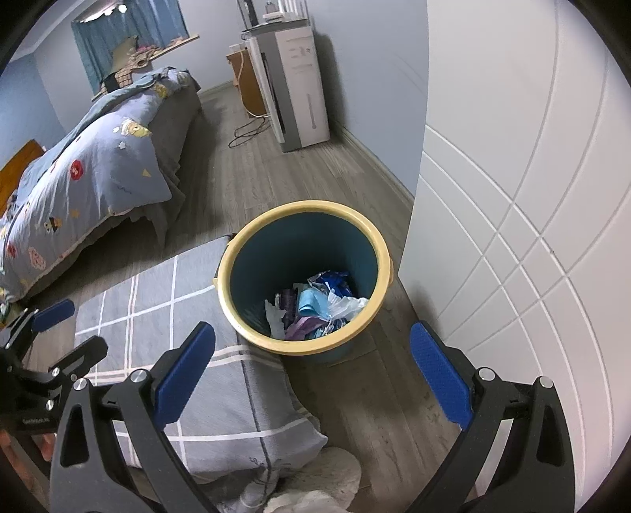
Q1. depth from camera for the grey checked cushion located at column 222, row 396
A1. Roughly 28.1 cm.

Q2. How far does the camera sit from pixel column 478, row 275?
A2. Roughly 26.3 cm.

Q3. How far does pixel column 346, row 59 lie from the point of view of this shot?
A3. Roughly 62.7 cm.

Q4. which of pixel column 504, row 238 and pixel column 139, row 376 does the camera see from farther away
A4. Pixel column 504, row 238.

